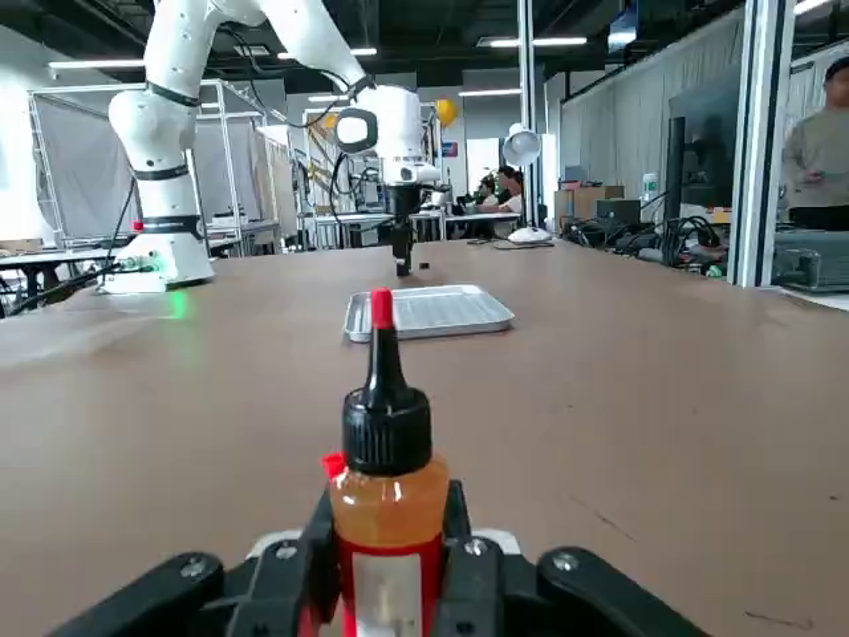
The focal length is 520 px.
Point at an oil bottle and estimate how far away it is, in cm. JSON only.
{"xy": [390, 490], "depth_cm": 11.5}
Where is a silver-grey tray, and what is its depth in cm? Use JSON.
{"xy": [446, 311], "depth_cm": 68.7}
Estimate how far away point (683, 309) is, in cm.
63.1
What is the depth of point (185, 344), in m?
0.615
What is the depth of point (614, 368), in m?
0.440
